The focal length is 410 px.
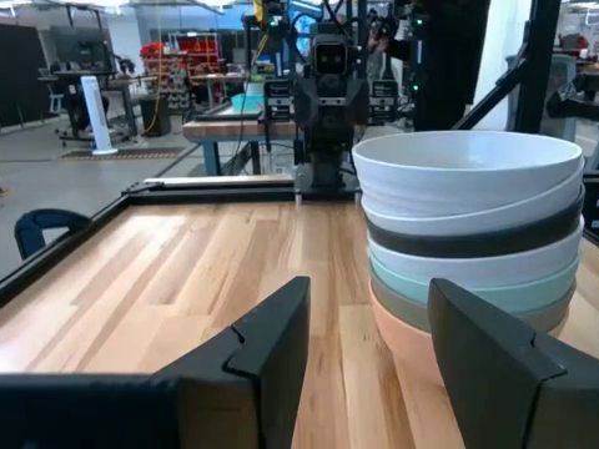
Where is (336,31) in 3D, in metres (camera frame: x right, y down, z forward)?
(0.054, -0.279, 0.582)

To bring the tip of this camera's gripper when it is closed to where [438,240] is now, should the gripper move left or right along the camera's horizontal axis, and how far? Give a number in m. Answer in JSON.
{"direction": "right", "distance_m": 0.061}

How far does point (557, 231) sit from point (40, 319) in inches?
19.17

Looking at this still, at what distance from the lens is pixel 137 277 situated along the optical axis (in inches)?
20.46

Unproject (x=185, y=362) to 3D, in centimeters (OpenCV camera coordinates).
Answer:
(-1.7, 2.1, 6.4)

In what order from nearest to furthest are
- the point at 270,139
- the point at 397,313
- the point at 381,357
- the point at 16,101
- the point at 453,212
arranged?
the point at 453,212, the point at 397,313, the point at 381,357, the point at 270,139, the point at 16,101

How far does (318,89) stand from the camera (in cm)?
56.1

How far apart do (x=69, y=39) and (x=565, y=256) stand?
569.6 centimetres

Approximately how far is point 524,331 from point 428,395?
0.27 meters

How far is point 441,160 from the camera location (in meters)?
0.33

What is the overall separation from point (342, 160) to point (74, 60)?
5.19m

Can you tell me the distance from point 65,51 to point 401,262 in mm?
5627

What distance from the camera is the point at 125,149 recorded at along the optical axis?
17.260ft

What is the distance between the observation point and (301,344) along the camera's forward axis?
0.09 metres

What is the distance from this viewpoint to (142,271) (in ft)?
1.76

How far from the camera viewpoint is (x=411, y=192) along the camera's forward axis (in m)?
0.23

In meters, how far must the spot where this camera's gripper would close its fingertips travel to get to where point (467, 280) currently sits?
0.15

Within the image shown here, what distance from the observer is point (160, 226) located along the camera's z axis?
2.233ft

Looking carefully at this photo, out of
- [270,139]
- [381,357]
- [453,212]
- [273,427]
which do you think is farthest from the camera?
[270,139]

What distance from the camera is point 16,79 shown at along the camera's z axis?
470.1 cm

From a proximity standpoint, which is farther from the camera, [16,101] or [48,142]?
[48,142]

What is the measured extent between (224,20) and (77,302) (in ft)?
16.71

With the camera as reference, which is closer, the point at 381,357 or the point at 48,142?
the point at 381,357

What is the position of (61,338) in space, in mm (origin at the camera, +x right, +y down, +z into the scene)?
(-230, 111, 414)

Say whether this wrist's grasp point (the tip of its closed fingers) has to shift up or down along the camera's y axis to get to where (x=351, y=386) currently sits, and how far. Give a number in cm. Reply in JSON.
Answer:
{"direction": "down", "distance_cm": 11.1}

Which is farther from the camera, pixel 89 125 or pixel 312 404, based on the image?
pixel 89 125

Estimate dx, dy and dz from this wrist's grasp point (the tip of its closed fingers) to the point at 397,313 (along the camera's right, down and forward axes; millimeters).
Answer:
(45, 40, 159)
